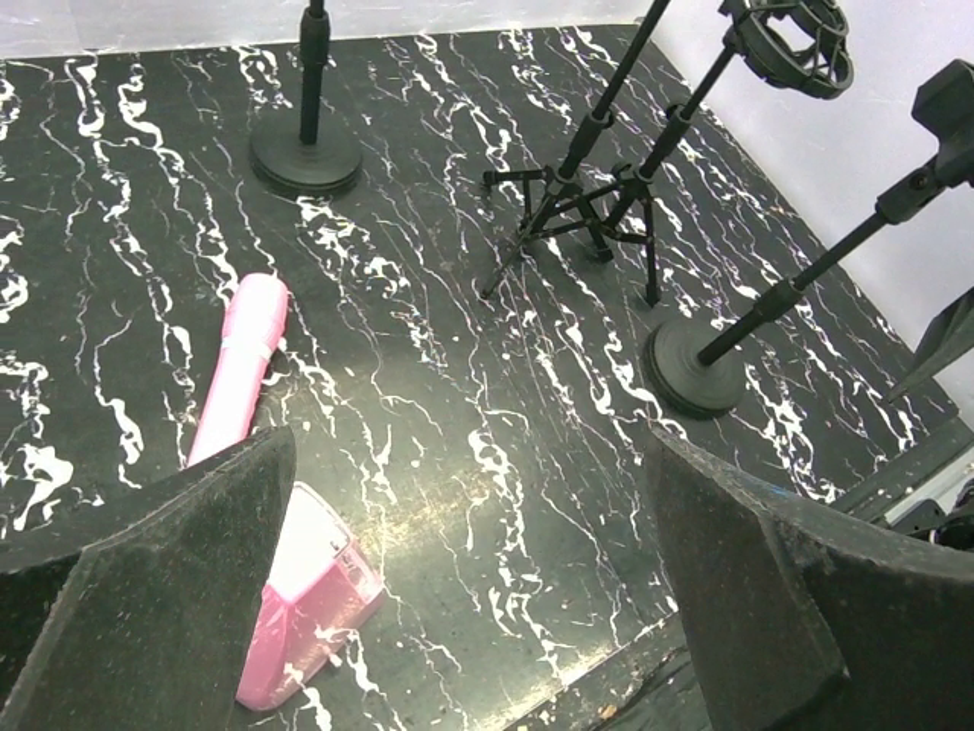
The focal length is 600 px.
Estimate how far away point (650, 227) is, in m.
0.596
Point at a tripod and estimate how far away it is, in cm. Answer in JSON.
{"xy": [816, 69], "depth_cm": 35.3}
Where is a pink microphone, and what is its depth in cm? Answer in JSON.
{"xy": [254, 319], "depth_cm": 45.4}
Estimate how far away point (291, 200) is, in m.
0.566
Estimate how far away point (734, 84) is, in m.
0.835
